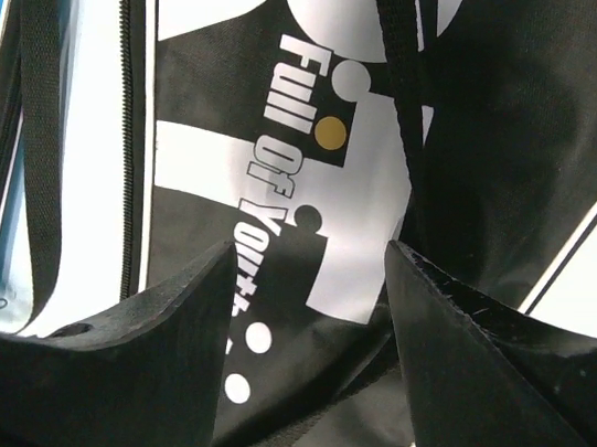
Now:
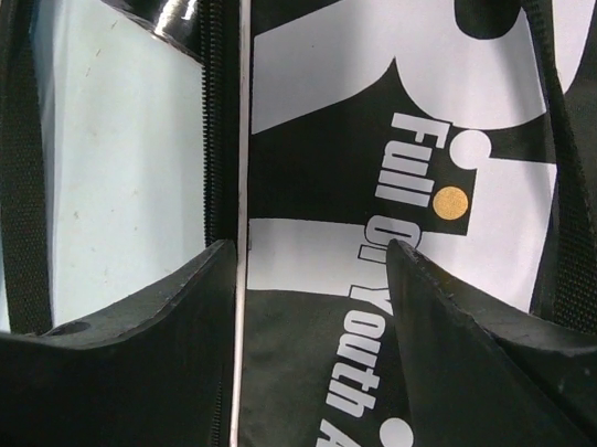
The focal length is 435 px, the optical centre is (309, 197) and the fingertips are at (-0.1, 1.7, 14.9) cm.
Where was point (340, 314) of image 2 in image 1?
[231, 223]
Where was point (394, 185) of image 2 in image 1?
[281, 108]
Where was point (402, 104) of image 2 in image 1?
[289, 26]
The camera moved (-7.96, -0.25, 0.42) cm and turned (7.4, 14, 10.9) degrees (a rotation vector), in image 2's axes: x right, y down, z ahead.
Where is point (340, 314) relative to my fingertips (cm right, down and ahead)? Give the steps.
In image 1: (231, 223)
Lens distortion: small
Without the rotation = (231, 223) rotated by (-7.4, -14, -10.9) degrees = (124, 311)
Shift in x = 124 - 340 = -216 px
Pixels from centre = 124 - 309 = -185 px
Depth = (focal length * move right - pixels from centre * move ahead) / shift = (435 * (-7.96) - (-185) * 0.42) / (-216) = (-3462.6 - (-77.7)) / (-216) = -3384.9 / (-216) = 15.7 cm
Right of the camera = (x - centre x) * depth / focal length = (340 - 309) * 15.7 / 435 = 1.1 cm
Down from the camera = (y - centre y) * depth / focal length = (314 - 197) * 15.7 / 435 = 4.2 cm
Offset = (right, down, depth) - fingertips = (1.1, 4.2, 15.7) - (-0.1, 1.7, 14.9) = (1.2, 2.5, 0.8) cm
Between the fingers? no
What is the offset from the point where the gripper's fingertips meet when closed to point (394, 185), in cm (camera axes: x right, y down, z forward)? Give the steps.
In image 1: (281, 108)
Lens distortion: small
Without the rotation = (281, 108) rotated by (-7.4, -14, -10.9) degrees = (160, 180)
Shift in x = 160 - 394 = -234 px
Pixels from centre = 160 - 309 = -149 px
Depth = (focal length * move right - pixels from centre * move ahead) / shift = (435 * (-7.96) - (-149) * 0.42) / (-234) = (-3462.6 - (-62.58)) / (-234) = -3400.02 / (-234) = 14.5 cm
Right of the camera = (x - centre x) * depth / focal length = (394 - 309) * 14.5 / 435 = 2.8 cm
Down from the camera = (y - centre y) * depth / focal length = (185 - 197) * 14.5 / 435 = -0.4 cm
Offset = (right, down, depth) - fingertips = (2.8, -0.4, 14.5) - (-0.1, 1.7, 14.9) = (2.9, -2.1, -0.4) cm
Between the fingers? maybe
